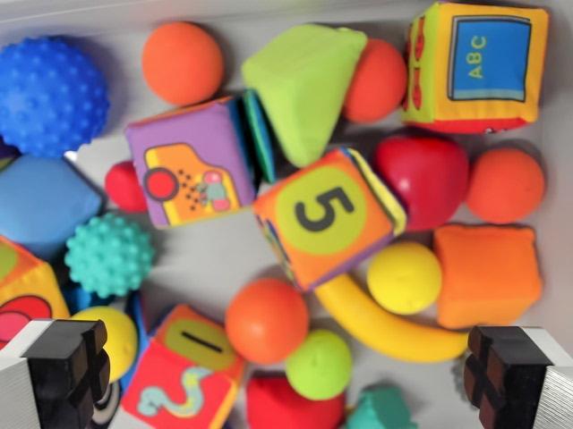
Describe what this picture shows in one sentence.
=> A gripper's two dark fingers reach over a pale grey surface scattered with colourful balls, soft picture cubes and toy-like fruit.
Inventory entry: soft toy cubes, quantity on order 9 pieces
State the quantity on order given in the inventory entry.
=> 9 pieces
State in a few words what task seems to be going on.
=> Picking up assorted toys
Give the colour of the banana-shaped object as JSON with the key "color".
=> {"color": "yellow"}
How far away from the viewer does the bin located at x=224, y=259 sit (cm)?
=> ~42.1 cm.
